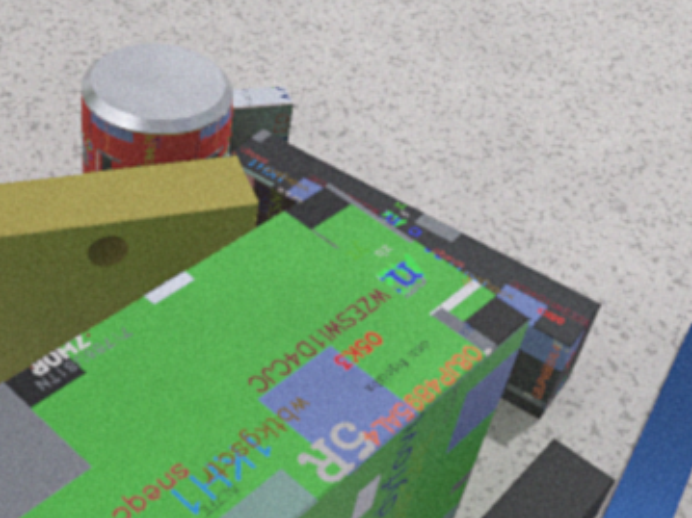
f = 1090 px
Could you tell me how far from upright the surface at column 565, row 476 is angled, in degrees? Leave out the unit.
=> 90
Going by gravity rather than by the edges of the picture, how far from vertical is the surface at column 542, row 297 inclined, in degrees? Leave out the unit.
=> 90
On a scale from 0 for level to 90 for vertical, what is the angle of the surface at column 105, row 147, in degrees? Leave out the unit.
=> 90
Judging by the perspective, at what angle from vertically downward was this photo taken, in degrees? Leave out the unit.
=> 48
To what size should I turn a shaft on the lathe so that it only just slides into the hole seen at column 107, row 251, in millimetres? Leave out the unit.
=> 16
